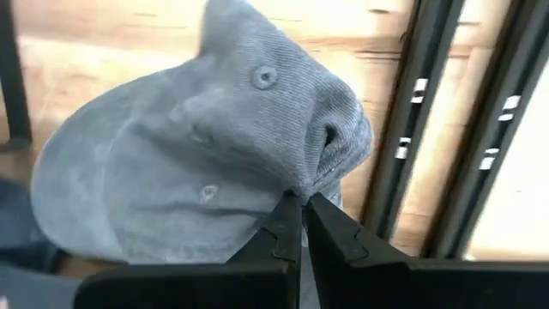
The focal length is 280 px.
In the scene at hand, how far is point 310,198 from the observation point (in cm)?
9.7

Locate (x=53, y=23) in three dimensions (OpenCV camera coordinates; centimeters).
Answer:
(-14.9, -8.7, 18.3)

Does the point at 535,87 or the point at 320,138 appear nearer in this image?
the point at 320,138

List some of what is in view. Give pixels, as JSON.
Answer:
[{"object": "grey hat", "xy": [206, 147]}]

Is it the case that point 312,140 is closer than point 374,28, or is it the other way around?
point 312,140

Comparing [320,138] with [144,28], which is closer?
[320,138]

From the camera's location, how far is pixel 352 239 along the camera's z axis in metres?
0.068

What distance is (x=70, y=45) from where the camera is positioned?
0.609 ft

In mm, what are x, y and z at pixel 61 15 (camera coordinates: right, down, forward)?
(-144, -91, 182)

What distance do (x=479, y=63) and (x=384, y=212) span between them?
0.376 feet

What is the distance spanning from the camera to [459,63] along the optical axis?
0.174 metres

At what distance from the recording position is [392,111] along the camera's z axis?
7.30 inches

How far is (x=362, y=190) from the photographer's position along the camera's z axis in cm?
20.8

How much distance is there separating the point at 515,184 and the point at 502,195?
0.012m

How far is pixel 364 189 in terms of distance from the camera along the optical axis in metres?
0.207

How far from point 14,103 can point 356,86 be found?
0.244m

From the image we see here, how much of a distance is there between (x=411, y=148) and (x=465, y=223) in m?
0.075

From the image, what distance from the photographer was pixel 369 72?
0.183m
